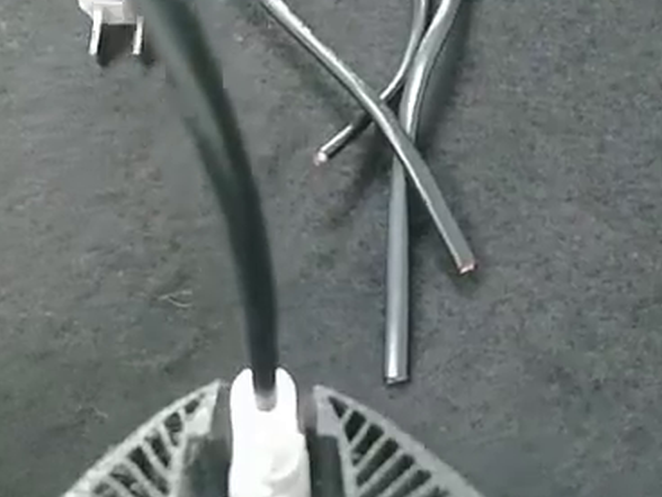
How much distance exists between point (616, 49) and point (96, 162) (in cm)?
13.2

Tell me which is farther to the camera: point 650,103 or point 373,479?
point 650,103

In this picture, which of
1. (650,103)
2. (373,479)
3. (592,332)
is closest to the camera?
(373,479)

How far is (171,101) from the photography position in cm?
21.7

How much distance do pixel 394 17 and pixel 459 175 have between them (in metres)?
0.053

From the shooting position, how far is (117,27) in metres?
0.234

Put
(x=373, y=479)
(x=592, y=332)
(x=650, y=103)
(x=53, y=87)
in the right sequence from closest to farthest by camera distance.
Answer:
(x=373, y=479), (x=592, y=332), (x=650, y=103), (x=53, y=87)

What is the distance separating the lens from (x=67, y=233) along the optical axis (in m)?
0.201

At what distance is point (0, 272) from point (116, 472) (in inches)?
4.29

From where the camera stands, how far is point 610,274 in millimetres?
173

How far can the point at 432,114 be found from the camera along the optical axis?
0.662ft

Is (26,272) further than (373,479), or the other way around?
(26,272)

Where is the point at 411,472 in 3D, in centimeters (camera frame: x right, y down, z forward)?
(1.1, 3.0, 10.6)

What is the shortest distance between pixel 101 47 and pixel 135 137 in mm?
35

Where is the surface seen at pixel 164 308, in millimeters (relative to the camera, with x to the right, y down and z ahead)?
(-38, 14, 186)

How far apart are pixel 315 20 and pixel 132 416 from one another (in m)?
0.116

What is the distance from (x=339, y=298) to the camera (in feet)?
0.592

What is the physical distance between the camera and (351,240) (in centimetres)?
18.8

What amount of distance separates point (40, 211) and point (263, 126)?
0.196ft

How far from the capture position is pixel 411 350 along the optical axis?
0.565 feet

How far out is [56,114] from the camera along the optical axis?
22.2 centimetres

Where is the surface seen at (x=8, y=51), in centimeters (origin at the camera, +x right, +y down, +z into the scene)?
(-9.1, -5.6, 23.7)
